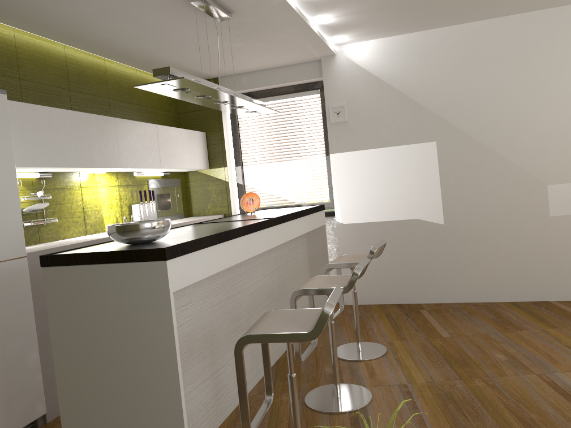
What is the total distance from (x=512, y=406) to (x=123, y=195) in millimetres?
3716

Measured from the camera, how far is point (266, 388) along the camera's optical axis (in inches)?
99.0

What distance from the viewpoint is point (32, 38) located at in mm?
3897

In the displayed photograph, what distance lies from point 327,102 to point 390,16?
117cm

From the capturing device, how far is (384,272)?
530cm

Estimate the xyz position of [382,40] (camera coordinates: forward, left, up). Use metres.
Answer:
(5.11, -0.99, 1.77)

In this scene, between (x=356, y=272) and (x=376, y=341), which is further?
(x=376, y=341)

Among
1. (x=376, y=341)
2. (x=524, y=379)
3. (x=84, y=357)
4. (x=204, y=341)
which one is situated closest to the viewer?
(x=84, y=357)

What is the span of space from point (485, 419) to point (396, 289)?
261 centimetres

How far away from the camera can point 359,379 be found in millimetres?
3382

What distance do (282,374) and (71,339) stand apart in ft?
5.66

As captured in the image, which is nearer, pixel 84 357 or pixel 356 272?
pixel 84 357

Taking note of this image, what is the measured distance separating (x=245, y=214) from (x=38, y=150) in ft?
5.86

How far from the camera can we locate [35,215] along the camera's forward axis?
3.79 meters

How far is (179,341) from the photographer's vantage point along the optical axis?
2.55m

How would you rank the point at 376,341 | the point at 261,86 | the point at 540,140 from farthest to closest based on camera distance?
1. the point at 261,86
2. the point at 540,140
3. the point at 376,341

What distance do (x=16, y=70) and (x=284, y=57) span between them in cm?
253

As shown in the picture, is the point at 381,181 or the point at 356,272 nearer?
the point at 356,272

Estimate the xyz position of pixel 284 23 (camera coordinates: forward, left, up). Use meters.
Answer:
(4.09, 0.01, 1.55)

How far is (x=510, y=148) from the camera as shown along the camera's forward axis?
4.84m

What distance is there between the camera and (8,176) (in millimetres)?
3020

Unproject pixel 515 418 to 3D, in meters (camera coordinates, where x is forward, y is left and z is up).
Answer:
(2.67, -1.23, -1.09)

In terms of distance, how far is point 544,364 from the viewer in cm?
333
